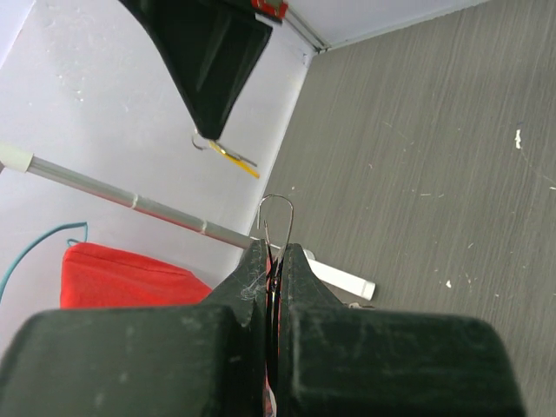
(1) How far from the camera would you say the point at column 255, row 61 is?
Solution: Close to 19.3 cm.
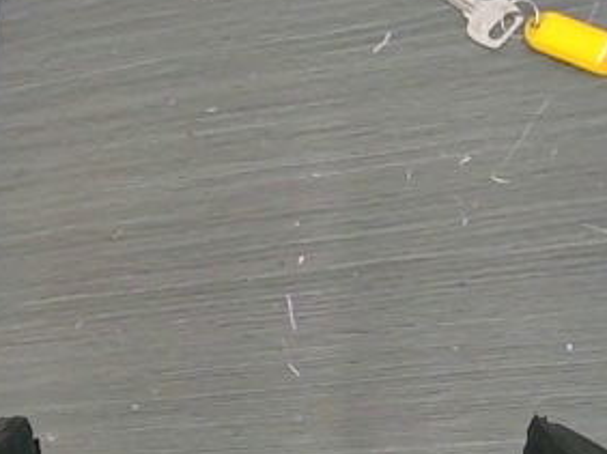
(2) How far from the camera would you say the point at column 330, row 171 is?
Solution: Close to 40.4 cm.
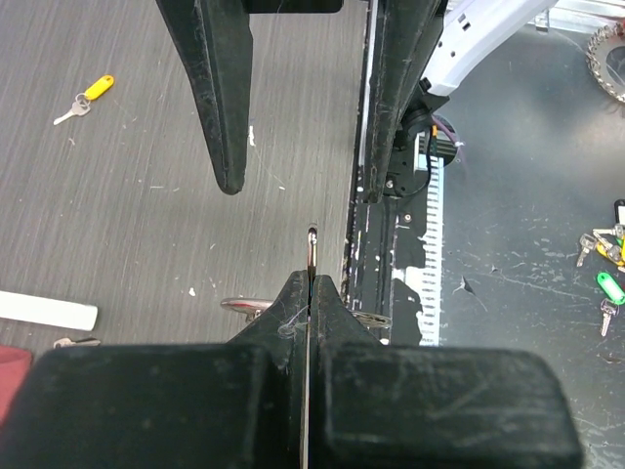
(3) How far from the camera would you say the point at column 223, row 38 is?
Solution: Close to 11.4 cm.
